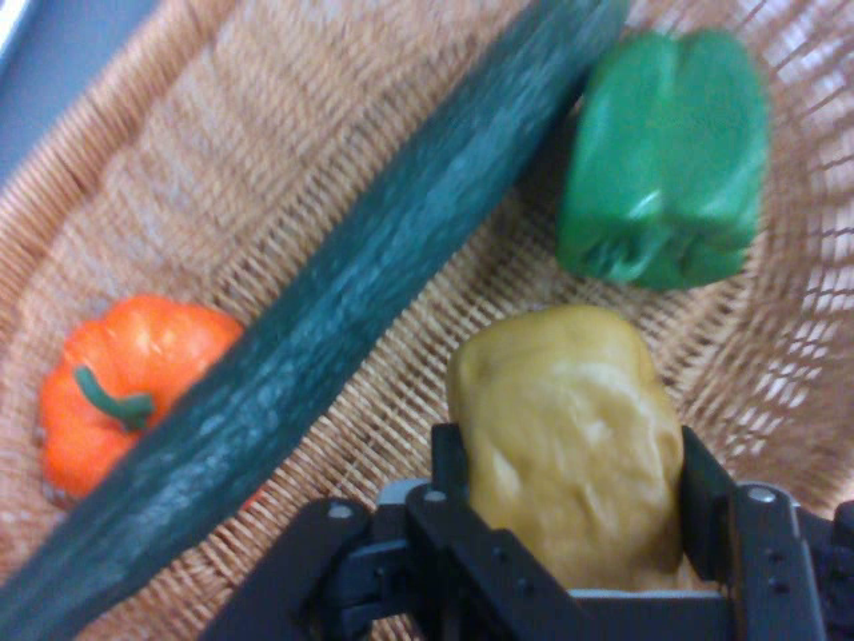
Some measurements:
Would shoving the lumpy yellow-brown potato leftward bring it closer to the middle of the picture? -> Yes
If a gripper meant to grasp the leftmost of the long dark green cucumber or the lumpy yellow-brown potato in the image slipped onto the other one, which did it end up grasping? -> The lumpy yellow-brown potato
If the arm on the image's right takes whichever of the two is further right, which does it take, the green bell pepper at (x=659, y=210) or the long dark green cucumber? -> The green bell pepper
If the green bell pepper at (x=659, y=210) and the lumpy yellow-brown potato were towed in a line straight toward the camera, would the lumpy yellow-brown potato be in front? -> Yes
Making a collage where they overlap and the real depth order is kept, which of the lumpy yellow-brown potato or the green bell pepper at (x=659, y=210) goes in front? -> The lumpy yellow-brown potato
